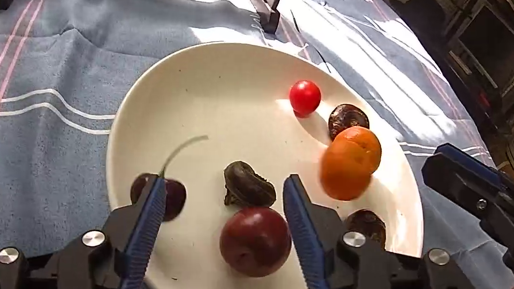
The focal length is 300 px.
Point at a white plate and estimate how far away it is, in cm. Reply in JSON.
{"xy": [225, 91], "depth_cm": 25.6}
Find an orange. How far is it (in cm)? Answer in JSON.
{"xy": [351, 159], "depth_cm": 22.1}
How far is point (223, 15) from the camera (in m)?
0.38
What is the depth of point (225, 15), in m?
0.38
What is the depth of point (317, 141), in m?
0.26
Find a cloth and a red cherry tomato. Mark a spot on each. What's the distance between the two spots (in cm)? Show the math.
Cloth: at (32, 82), depth ≈ 19.5 cm
Red cherry tomato: at (303, 95), depth ≈ 26.1 cm
Offset in the image plane ≈ 22.0 cm
Depth offset = 26.1 - 19.5 = 6.6 cm
Total distance = √(offset in the image plane² + depth offset²) = √(22.0² + 6.6²) = 23.0 cm
